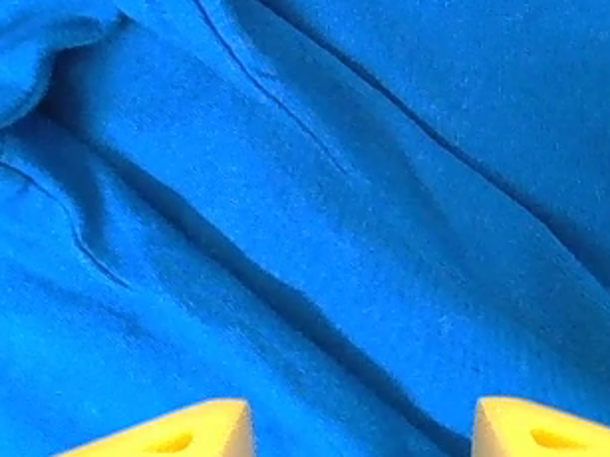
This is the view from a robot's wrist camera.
> Estimate the camera's range to the surface at 187,195.
14.9 cm
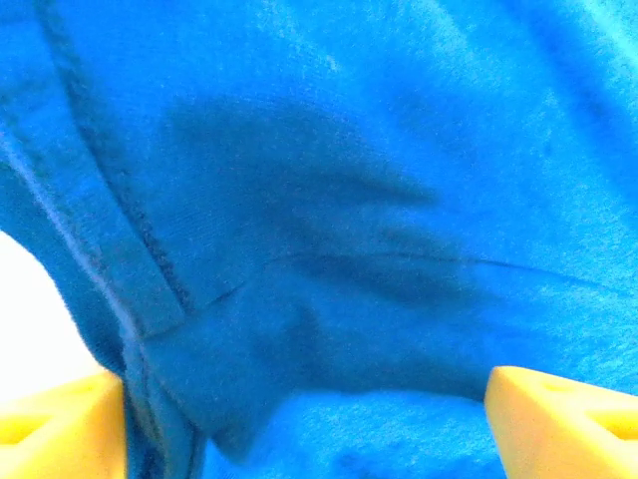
> Estimate the camera's range to the surface at 342,177.
8.7 cm
